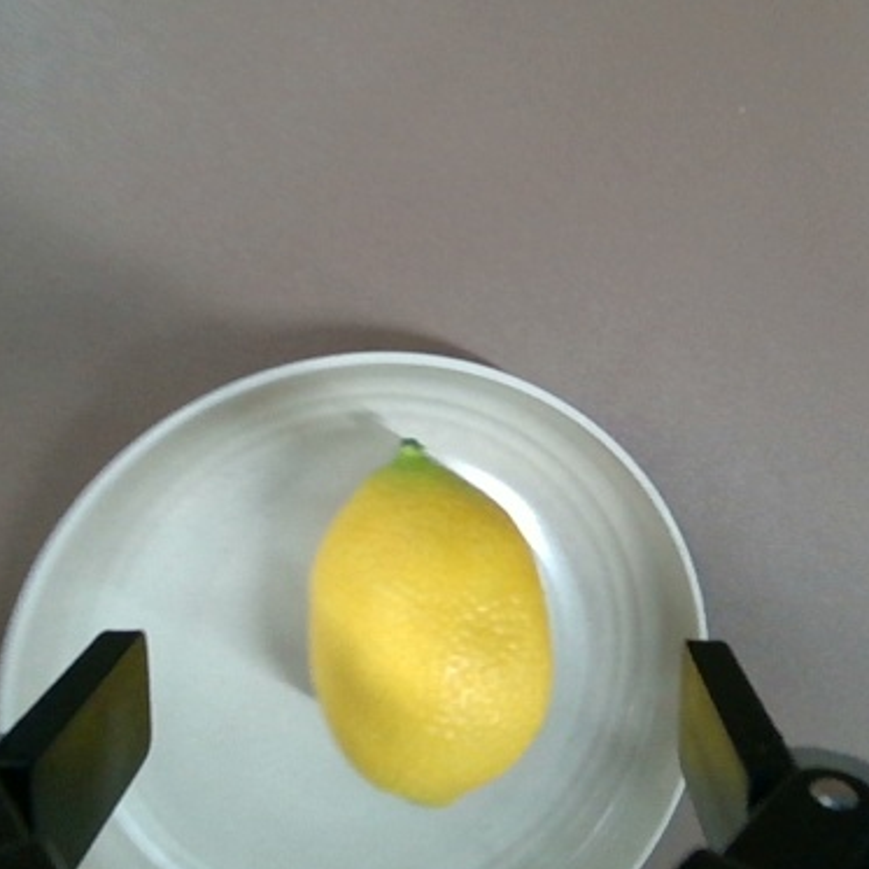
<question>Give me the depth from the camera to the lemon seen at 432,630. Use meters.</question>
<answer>It's about 0.21 meters away.</answer>
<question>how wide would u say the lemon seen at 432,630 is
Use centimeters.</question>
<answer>About 7 centimeters.</answer>
